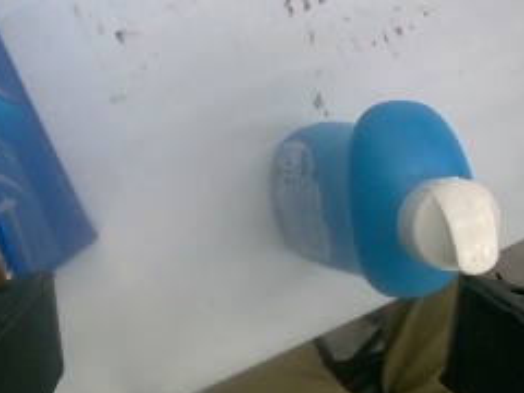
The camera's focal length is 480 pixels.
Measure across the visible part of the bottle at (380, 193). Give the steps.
Physical size ≈ 7.6 cm
Edges: (358, 122), (412, 295)
Size in the image = √((412 − 358)² + (295 − 122)²) = 181 px
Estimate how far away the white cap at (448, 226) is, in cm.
17.2
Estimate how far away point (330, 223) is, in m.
0.228
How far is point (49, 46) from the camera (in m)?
0.319
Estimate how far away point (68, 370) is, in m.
0.360
